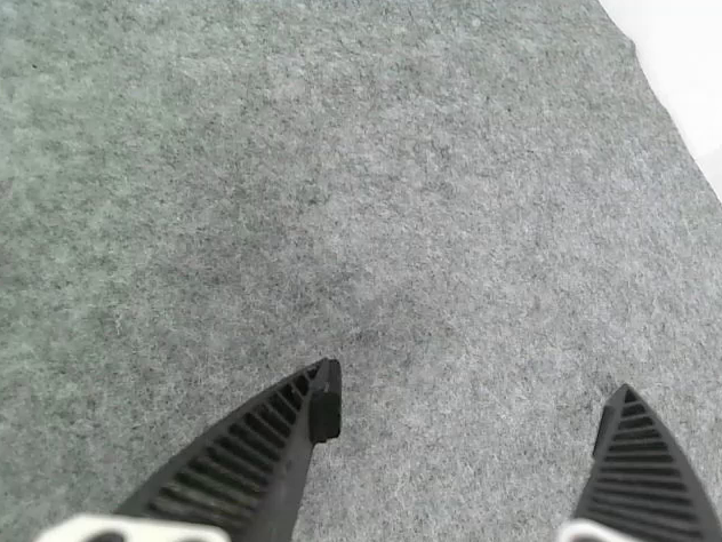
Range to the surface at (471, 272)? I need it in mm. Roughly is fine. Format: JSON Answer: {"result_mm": 238}
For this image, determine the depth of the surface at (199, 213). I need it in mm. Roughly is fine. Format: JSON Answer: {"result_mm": 196}
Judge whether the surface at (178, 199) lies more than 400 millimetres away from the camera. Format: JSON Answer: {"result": false}
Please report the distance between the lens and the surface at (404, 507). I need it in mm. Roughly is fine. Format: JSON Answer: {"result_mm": 190}
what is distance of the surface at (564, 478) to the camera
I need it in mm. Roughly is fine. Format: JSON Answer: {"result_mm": 222}
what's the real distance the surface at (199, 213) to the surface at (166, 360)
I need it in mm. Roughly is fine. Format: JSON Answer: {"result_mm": 56}
